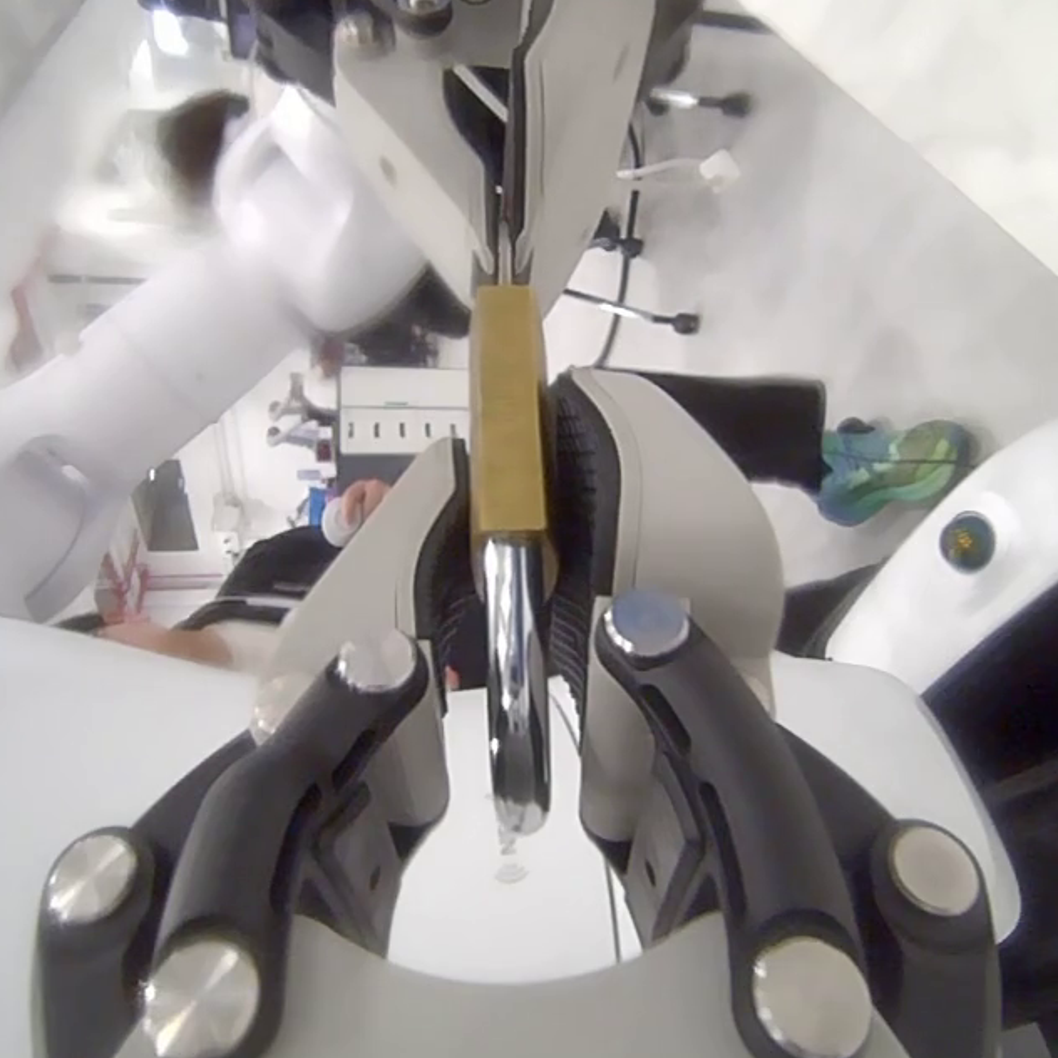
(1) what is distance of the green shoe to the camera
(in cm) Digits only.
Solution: 111.6
